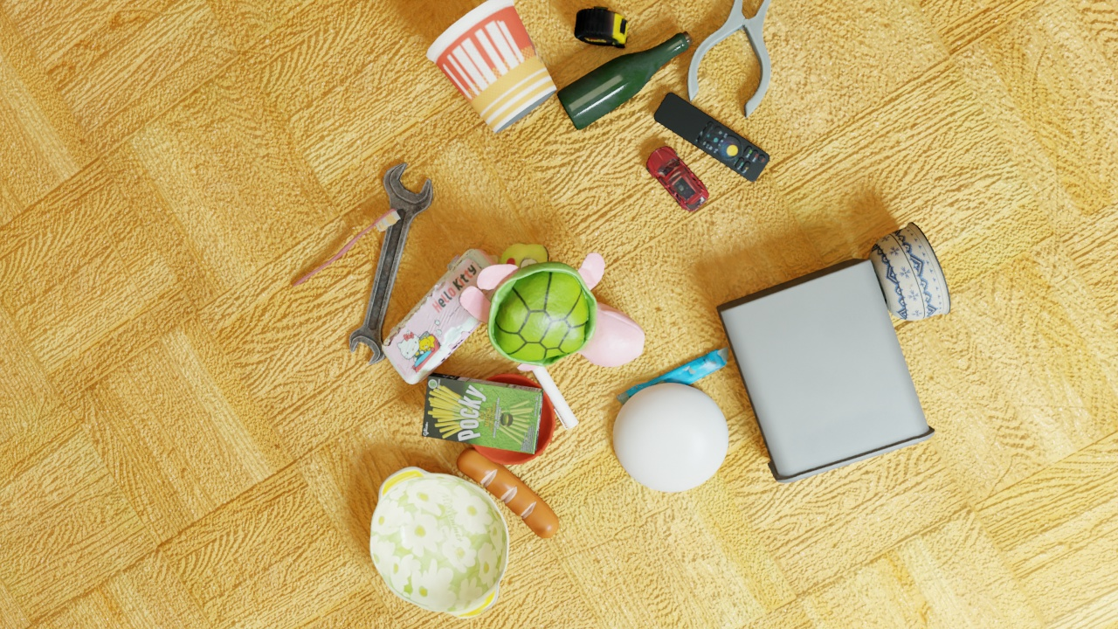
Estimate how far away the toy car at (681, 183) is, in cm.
100.1
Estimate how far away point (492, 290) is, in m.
0.936
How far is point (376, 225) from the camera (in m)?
1.059
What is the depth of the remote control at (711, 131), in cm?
99.7
